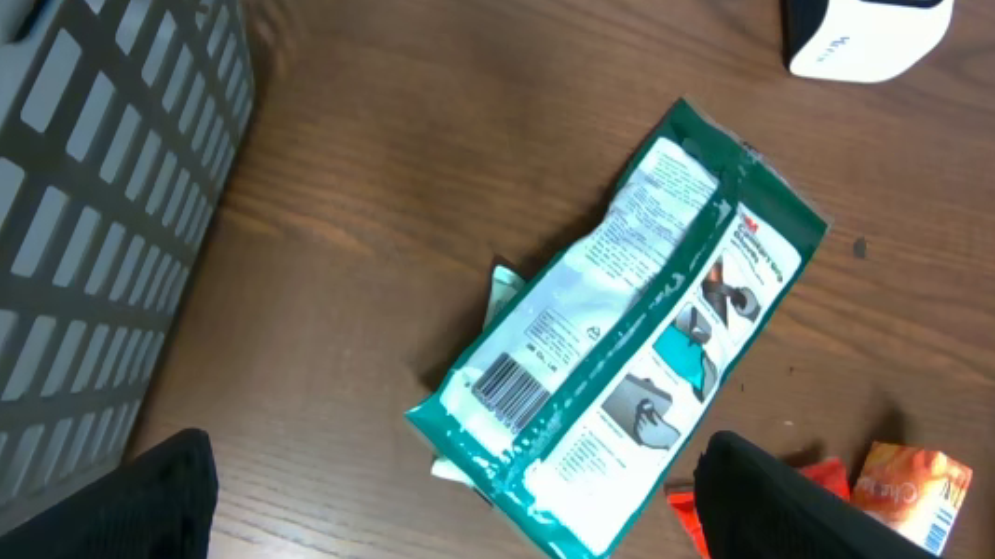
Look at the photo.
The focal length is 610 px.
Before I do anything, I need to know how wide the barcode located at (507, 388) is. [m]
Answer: That'd be about 0.036 m.
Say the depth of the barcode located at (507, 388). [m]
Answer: 0.339 m from the camera.
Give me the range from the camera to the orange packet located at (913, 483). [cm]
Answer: 35.0 cm from the camera.
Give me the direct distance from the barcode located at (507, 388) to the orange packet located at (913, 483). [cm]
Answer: Somewhere around 24.7 cm.
